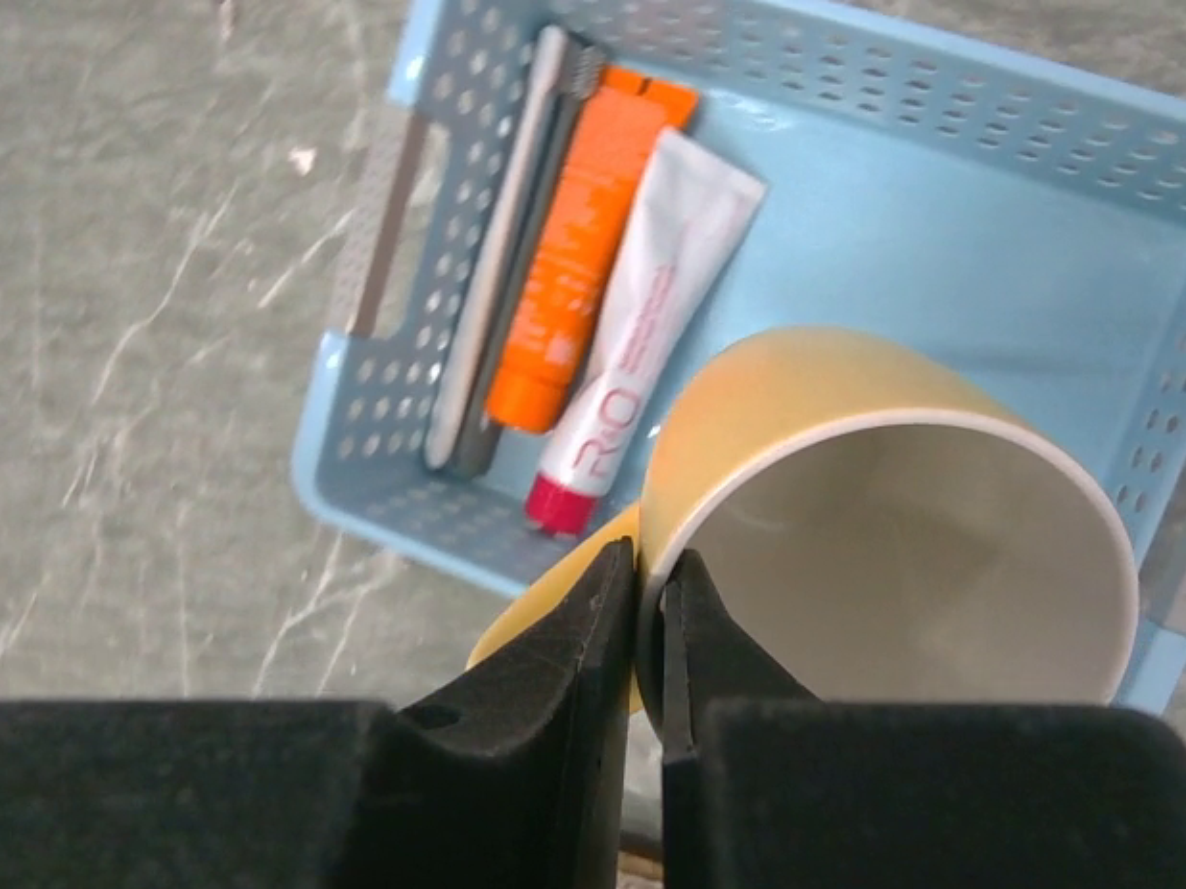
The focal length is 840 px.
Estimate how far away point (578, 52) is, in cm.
32.7
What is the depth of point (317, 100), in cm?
36.8
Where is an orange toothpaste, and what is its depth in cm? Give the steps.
Position in the image: (636, 104)
Edges: (500, 423), (650, 80)
Size in the image = sqrt((650 - 500)^2 + (423 - 80)^2) = 374 px
Real size ≈ 15.0 cm
Depth = focal length * real size / size in the image = 840 * 15.0 / 374 = 33.7 cm
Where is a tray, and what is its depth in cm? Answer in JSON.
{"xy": [1100, 239], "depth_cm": 31.6}
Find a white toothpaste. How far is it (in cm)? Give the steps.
Position in the image: (699, 196)
Edges: (530, 512), (716, 157)
Size in the image = sqrt((716 - 530)^2 + (512 - 157)^2) = 401 px
Real size ≈ 15.8 cm
Depth = focal length * real size / size in the image = 840 * 15.8 / 401 = 33.1 cm
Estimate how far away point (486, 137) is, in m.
0.321
